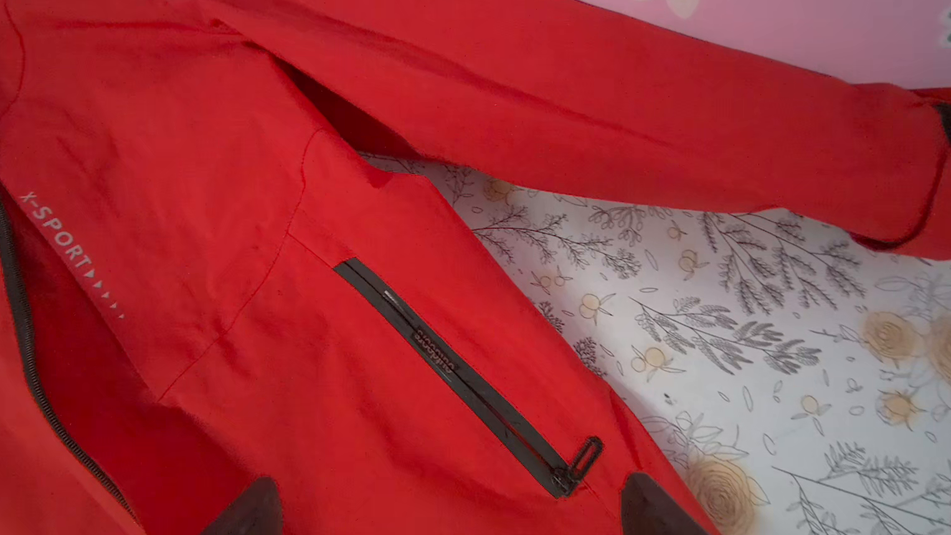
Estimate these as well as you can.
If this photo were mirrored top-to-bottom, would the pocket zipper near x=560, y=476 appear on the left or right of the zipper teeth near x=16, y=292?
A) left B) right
B)
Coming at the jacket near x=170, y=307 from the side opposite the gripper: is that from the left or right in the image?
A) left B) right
A)
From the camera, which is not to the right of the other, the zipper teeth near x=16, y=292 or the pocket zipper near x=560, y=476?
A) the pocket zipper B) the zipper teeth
B)
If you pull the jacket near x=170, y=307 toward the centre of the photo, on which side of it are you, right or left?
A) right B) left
A)
